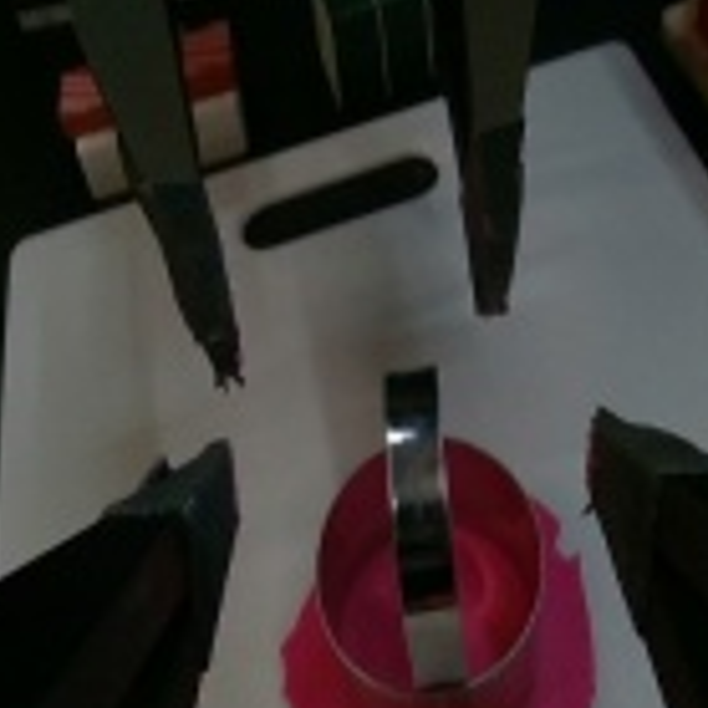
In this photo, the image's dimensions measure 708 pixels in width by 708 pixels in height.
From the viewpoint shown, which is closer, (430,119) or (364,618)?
(364,618)

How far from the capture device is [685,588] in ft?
0.394

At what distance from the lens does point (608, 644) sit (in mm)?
220

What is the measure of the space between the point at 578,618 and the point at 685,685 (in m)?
0.111

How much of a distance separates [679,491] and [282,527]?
163 mm

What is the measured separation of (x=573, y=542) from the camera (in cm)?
23.8

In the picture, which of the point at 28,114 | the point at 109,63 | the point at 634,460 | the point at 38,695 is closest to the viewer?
the point at 38,695

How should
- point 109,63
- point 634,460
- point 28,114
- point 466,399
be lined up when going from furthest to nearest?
point 28,114
point 466,399
point 109,63
point 634,460

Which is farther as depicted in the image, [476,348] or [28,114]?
[28,114]

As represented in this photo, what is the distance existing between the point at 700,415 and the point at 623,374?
0.026 meters

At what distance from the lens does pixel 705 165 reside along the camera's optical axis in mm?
319

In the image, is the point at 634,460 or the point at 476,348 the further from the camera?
the point at 476,348

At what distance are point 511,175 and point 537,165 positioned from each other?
5.69 inches

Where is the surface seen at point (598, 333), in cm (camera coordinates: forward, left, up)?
(27.9, -8.6, 0.5)

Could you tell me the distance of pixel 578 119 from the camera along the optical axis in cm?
34.3

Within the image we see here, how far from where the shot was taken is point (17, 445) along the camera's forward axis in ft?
0.962

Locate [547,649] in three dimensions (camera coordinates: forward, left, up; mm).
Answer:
(218, -54, -61)

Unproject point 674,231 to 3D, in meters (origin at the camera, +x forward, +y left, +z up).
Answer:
(0.300, -0.121, 0.035)

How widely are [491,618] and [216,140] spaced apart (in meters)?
0.214

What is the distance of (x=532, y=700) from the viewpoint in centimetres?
21.1

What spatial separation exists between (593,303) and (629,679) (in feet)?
0.360

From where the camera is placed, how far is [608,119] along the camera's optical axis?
340 mm

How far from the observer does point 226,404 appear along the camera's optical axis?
0.288 metres
